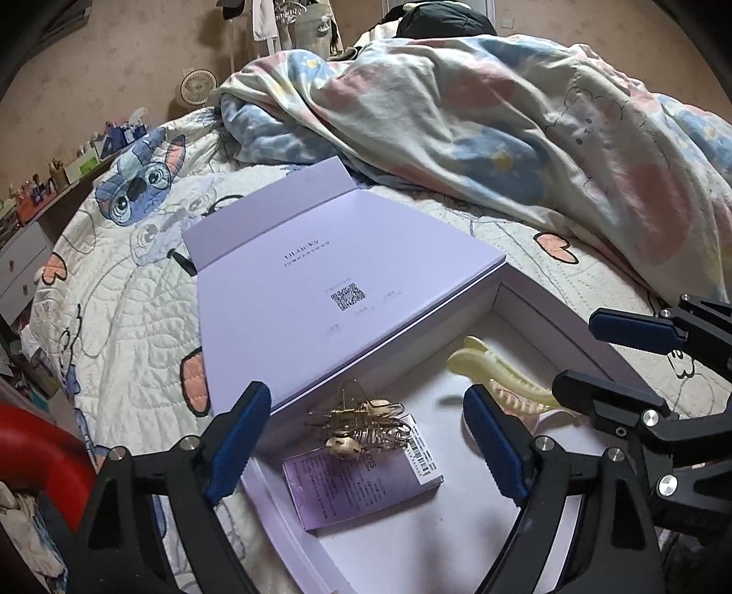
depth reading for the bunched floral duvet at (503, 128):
28.2 cm
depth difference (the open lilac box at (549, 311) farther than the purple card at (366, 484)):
2.6 cm
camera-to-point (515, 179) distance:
29.3 cm
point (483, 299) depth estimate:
19.9 cm
